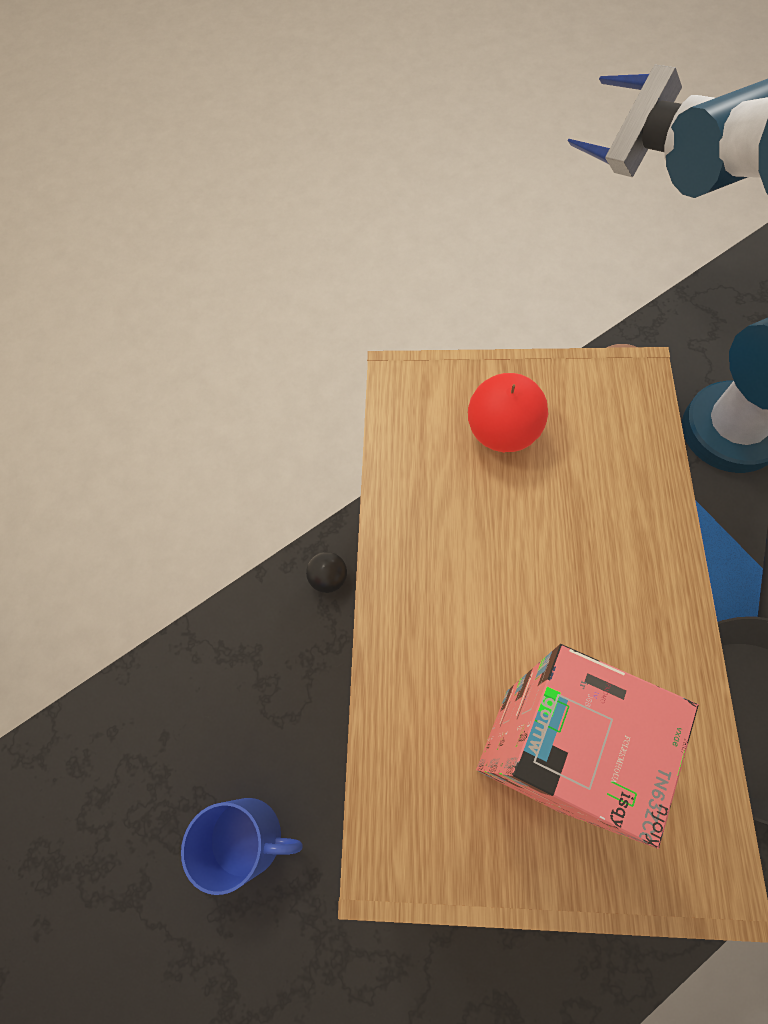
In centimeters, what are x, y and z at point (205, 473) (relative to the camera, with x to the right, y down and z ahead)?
(-56.4, -12.2, 189.6)

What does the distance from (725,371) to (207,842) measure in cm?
100.6

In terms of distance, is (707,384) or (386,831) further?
(707,384)

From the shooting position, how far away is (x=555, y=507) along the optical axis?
0.531 m

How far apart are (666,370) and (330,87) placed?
8.774ft

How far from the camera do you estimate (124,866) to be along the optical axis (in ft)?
2.423

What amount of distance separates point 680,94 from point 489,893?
9.912 ft

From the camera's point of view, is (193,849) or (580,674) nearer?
(580,674)

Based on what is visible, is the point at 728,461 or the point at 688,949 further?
the point at 728,461

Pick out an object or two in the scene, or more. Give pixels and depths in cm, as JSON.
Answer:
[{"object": "box", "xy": [592, 744], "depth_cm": 26.6}]

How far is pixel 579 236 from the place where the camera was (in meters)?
2.174

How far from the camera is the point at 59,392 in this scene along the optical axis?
2.054m

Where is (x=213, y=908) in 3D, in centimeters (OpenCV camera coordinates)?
(-20.3, 47.3, 71.5)

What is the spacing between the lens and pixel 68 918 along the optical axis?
0.721 m

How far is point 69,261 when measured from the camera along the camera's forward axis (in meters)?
2.288

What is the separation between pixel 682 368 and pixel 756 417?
0.189 metres

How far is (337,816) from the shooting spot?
0.745m

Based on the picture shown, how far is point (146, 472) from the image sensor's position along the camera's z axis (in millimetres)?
1911
